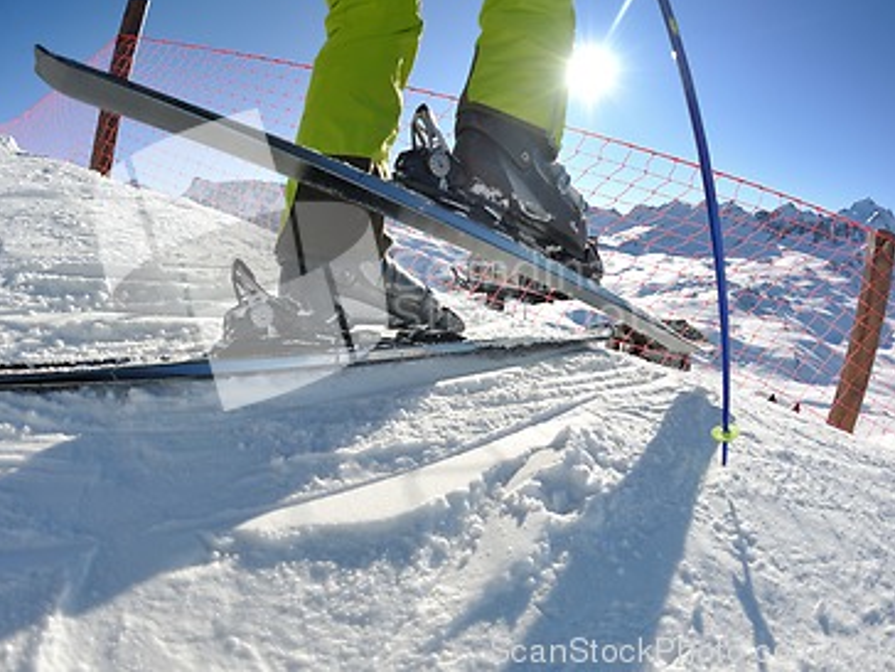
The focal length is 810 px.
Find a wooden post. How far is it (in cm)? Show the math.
Location: (864, 331)
Opposite edges: (842, 429), (888, 232)
Size in pixels = √((888 - 842)² + (429 - 232)²) = 202 px
Physical size ≈ 105.2 cm
Distance from the camera = focal length · physical size / size in pixels = 810 · 105.2 / 202 = 421.8 cm
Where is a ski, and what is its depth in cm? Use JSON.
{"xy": [222, 365], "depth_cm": 151.3}
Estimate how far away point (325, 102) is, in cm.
174.0
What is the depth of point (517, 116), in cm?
162.1
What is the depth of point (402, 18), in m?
1.825
